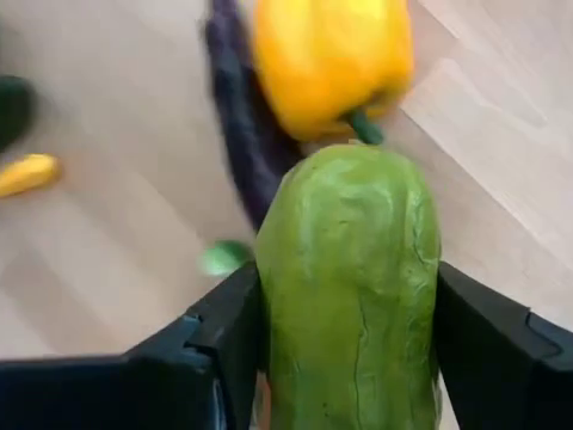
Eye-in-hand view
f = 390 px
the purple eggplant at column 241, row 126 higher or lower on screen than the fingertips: higher
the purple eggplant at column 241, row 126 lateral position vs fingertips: left 45 mm
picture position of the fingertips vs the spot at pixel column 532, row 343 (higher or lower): higher
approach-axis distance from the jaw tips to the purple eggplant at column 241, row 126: 100 mm
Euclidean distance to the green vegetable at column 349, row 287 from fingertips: 28 mm
